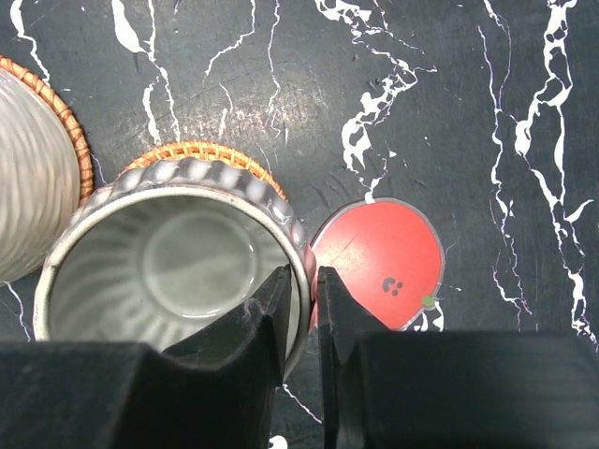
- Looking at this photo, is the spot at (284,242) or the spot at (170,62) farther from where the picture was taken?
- the spot at (170,62)
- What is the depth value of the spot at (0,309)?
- about 20.3 cm
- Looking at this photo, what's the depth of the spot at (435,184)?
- about 23.3 cm
